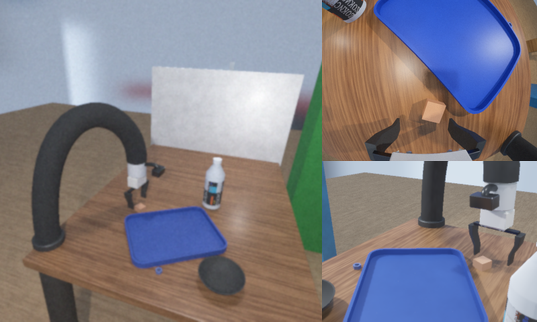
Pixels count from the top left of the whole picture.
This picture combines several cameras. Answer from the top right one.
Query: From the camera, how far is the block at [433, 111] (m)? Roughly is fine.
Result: 0.14 m.
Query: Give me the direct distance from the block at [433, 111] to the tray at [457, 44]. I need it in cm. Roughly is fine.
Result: Around 12 cm, point to point.
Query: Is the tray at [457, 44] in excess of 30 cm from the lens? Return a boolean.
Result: False
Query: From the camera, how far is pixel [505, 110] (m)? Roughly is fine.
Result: Close to 0.17 m.
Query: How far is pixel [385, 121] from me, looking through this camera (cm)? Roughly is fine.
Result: Looks like 15 cm.
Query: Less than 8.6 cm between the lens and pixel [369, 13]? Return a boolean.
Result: False
